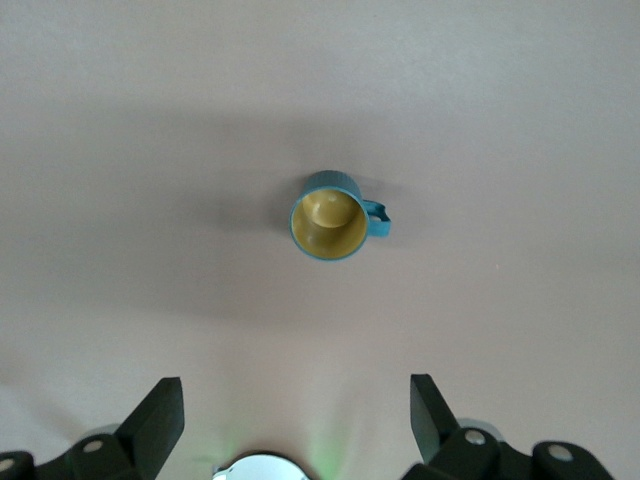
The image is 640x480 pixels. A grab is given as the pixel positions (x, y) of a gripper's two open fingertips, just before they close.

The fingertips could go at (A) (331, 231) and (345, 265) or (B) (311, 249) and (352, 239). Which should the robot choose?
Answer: A

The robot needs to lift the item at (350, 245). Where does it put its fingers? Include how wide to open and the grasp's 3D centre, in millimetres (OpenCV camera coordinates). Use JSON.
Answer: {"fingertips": [[345, 205], [399, 222]], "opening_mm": 62, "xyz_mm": [54, -30, 420]}

